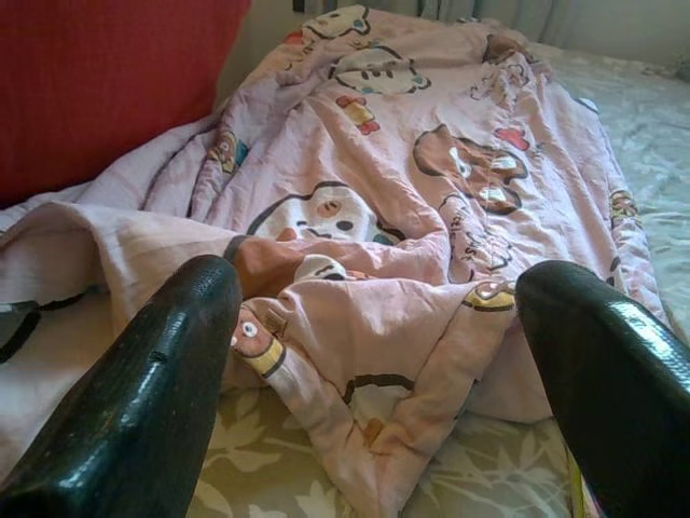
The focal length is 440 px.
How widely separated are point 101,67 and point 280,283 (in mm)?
286

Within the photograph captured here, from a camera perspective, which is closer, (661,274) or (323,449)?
(323,449)

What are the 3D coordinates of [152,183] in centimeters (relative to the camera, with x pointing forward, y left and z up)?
(51.3, 22.9, 8.6)

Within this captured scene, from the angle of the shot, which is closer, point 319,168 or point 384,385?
point 384,385

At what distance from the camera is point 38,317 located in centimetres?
33.6

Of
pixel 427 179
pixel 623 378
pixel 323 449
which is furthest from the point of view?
pixel 427 179

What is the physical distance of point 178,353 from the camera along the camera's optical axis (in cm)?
6.7

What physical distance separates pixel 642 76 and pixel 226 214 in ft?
3.993

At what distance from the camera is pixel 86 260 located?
0.341 m

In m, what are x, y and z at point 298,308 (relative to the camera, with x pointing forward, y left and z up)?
(0.356, 0.040, -0.041)

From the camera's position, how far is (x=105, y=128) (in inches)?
19.13

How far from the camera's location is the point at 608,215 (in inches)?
25.46

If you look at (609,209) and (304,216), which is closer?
(304,216)

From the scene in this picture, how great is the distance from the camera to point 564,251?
56.9 centimetres

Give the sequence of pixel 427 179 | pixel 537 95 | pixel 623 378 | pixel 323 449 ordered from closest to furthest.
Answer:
pixel 623 378 → pixel 323 449 → pixel 427 179 → pixel 537 95

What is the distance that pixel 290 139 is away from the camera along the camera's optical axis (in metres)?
0.672

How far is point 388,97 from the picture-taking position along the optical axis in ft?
2.761

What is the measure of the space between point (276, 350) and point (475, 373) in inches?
6.11

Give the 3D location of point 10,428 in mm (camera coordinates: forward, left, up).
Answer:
(293, 228, -116)

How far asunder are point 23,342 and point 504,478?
1.300 ft

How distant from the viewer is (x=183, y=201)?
0.510 meters

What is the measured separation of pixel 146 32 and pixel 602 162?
71.2 cm

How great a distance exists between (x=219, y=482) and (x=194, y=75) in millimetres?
508
